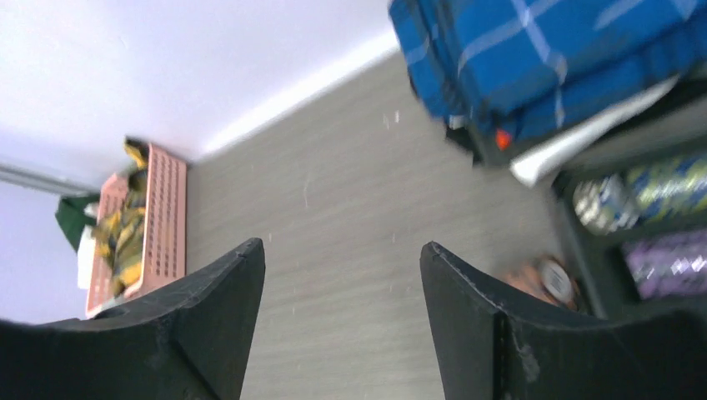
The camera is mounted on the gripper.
Input: Is the spot at pixel x=699, y=197 more in the foreground than the spot at pixel x=513, y=359?
Output: no
Input: What's the camera's distance to the spot at pixel x=248, y=172? Report lengths in millimetres.
Output: 625
Input: In this picture, how far from the camera is the spot at pixel x=181, y=184? Report lengths in millimetres.
Output: 726
Input: Could you work out the distance between the spot at pixel x=513, y=359 and the spot at pixel x=699, y=197? Report lengths in millimetres.
Output: 257
